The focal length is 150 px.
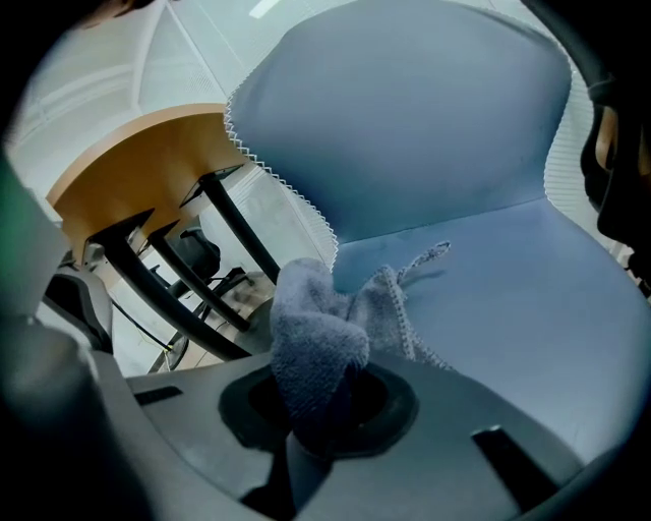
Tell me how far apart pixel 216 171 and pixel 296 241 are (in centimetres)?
59.2

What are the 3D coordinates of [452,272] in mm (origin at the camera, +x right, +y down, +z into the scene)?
(115, 7, 117)

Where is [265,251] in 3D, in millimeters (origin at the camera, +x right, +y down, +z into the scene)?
(-257, -54, 644)

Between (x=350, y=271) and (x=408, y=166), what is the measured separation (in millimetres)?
147

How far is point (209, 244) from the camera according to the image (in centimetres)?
105.1

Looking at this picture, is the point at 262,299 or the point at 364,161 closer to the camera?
the point at 364,161

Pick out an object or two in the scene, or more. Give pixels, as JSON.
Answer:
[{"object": "cloth", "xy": [314, 331]}]

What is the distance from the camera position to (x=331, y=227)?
0.23 metres

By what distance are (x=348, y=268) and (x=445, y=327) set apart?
124 millimetres

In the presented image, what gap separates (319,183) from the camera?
0.621ft

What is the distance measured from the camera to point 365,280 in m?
0.16

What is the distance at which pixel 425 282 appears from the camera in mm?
126

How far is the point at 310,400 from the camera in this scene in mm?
66

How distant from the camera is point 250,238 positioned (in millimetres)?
587

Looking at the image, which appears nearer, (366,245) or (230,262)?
(366,245)

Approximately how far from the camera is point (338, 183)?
186mm

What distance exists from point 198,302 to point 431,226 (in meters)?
1.85

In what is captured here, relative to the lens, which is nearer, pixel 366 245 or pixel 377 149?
pixel 377 149
